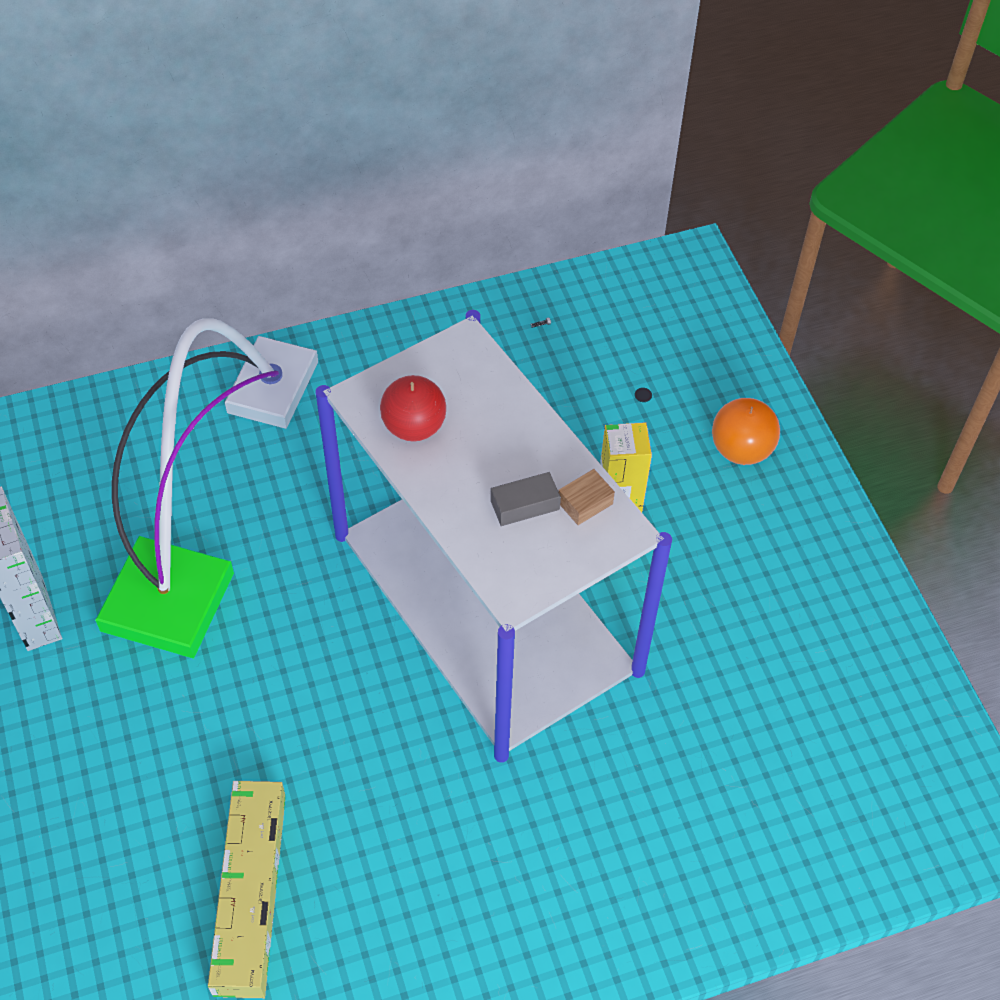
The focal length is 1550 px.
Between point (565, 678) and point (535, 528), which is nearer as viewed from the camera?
point (535, 528)

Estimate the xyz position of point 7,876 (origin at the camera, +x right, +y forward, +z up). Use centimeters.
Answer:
(-49.0, 154.1, -37.4)

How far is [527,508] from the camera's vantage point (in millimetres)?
1443

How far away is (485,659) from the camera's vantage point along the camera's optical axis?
1.673 metres

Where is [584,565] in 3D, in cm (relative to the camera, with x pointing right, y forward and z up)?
(7.8, 143.3, -6.1)

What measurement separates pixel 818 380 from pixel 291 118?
54.19 inches

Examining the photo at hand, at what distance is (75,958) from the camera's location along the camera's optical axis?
1.498 metres

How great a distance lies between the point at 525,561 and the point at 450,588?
0.300 m

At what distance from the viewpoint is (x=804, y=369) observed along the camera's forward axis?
2937 millimetres

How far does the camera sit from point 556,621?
1.700m

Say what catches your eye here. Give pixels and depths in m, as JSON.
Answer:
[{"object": "block", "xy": [586, 496], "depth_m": 1.449}]

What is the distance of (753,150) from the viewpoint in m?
3.256

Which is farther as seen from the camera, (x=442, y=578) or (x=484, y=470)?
(x=442, y=578)

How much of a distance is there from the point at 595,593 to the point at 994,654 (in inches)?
45.29

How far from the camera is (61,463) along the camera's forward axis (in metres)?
1.815

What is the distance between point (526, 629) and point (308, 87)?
0.695 m

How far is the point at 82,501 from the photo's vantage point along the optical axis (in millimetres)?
1786

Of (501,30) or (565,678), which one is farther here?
(501,30)
